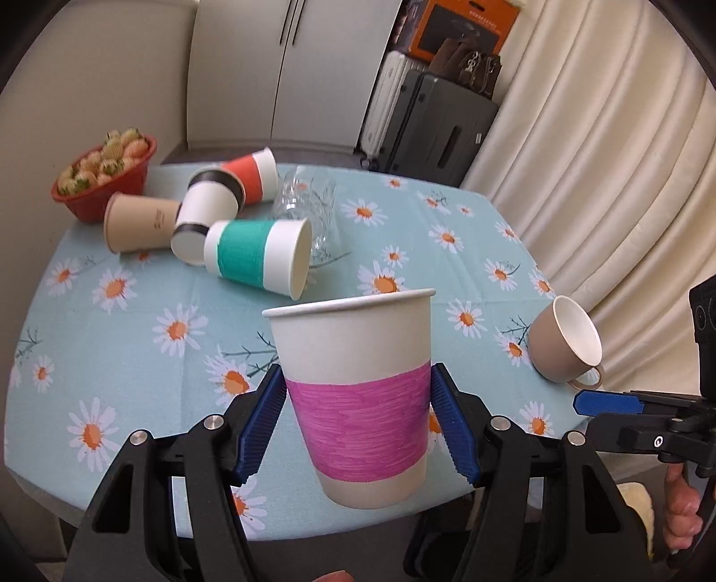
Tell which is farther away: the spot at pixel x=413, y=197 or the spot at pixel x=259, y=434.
The spot at pixel x=413, y=197

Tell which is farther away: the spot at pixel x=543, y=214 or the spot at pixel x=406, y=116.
The spot at pixel x=406, y=116

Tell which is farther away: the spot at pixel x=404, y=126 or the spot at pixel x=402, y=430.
The spot at pixel x=404, y=126

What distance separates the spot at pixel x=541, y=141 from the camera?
Approximately 765 mm

